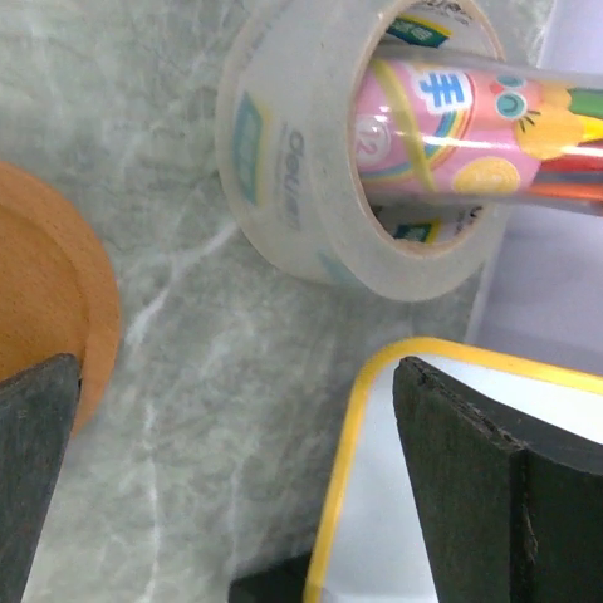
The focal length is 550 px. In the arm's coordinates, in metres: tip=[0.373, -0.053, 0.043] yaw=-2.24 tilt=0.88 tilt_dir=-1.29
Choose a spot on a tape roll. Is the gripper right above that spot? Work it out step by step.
Tape roll: pixel (305, 43)
Going straight down, the gripper lands at: (173, 338)
Offset right in the image ≈ 0.027 m
Offset up in the image ≈ 0.087 m
Image right, in the arm's axes = (cos(yaw), sin(yaw)) = (cos(-2.24), sin(-2.24)) = (-0.620, -0.784)
Image up, in the arm's axes = (-sin(yaw), cos(yaw)) = (0.784, -0.620)
Move = offset right · image right + offset up · image up = 0.027 · (-0.620, -0.784) + 0.087 · (0.784, -0.620) = (0.051, -0.075) m
New position = tip + move = (0.373, -0.053) + (0.051, -0.075) = (0.424, -0.128) m
Distance to move = √(0.051² + (-0.075)²) = 0.091 m
Lined up (within 0.02 m)? 0.091 ≥ 0.02, so no
